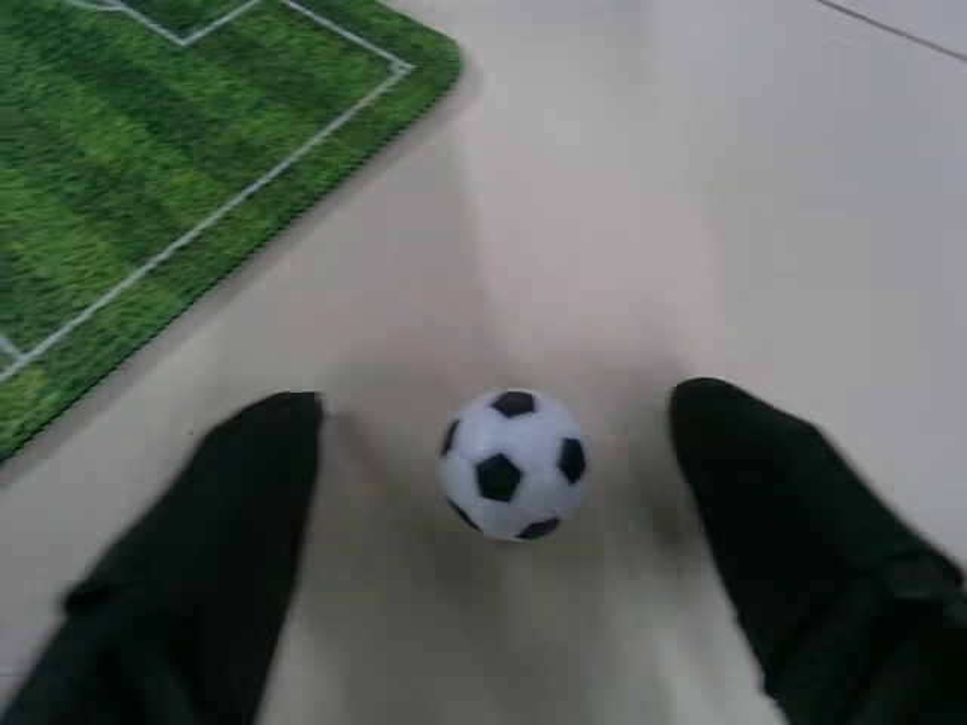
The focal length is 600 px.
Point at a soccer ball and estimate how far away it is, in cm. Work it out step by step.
Location: (511, 459)
Endpoints: (513, 390), (513, 539)
Span in pixels = 539 - 390 = 149 px
Physical span ≈ 2.2 cm
Depth = focal length * physical span / span in pixels = 600 * 2.2 / 149 = 8.9 cm
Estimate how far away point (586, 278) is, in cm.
12.1
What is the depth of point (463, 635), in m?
0.090
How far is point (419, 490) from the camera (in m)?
0.100
